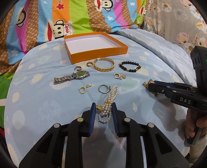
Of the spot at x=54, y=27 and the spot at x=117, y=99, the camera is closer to the spot at x=117, y=99.
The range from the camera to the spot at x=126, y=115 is 0.13 metres.
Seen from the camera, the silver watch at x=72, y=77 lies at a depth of 0.17 metres.
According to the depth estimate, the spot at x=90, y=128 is 0.07 metres from the camera.
